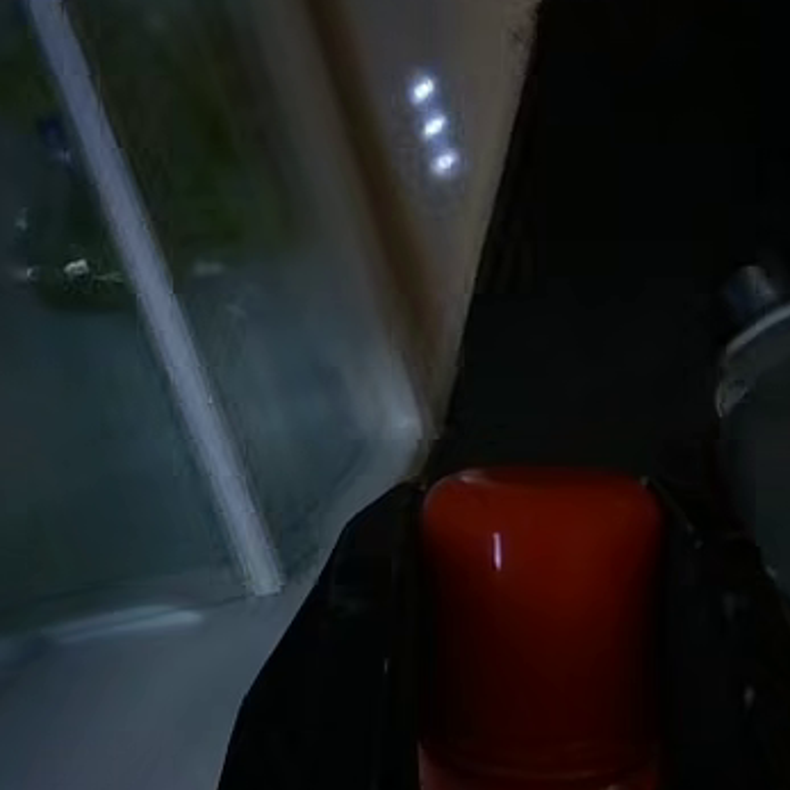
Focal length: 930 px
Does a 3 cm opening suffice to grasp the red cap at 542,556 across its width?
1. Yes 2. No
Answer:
1. Yes
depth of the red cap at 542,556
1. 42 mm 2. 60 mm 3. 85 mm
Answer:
3. 85 mm
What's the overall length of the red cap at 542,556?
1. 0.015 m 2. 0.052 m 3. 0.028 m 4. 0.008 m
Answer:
3. 0.028 m
